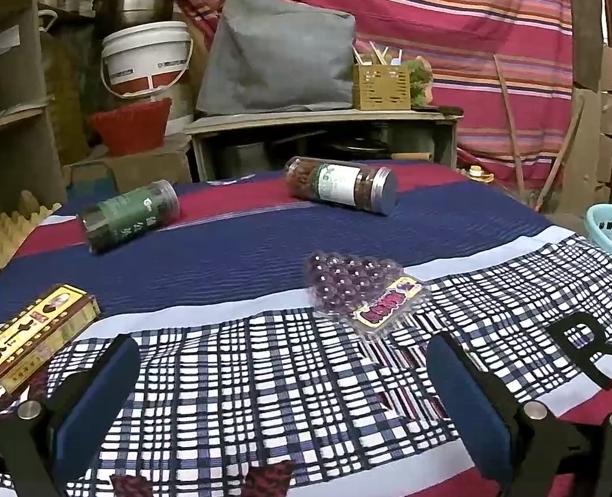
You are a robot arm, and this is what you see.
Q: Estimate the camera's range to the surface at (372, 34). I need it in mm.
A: About 1109 mm.
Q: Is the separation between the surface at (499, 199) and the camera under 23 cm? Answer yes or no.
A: No.
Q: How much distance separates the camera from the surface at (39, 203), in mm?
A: About 719 mm.
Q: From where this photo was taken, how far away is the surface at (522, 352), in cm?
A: About 20.8 cm.
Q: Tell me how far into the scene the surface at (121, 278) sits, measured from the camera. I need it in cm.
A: About 32.8 cm.
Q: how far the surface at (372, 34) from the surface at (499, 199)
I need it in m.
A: About 0.990 m.
